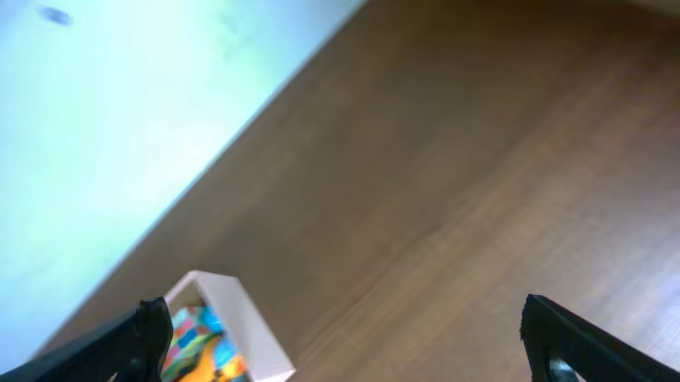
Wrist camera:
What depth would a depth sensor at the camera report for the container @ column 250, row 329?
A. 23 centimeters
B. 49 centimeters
B
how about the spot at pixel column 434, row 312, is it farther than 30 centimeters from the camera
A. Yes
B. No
A
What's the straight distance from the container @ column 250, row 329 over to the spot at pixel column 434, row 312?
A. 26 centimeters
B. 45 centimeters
A
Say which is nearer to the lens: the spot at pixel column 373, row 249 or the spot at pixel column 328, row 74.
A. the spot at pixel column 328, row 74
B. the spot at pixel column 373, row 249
B
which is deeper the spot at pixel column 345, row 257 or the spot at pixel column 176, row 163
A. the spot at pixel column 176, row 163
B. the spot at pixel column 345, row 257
A
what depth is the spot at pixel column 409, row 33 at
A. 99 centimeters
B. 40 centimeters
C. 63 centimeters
C
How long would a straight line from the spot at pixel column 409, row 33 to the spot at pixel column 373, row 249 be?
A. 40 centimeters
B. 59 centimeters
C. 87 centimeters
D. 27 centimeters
A
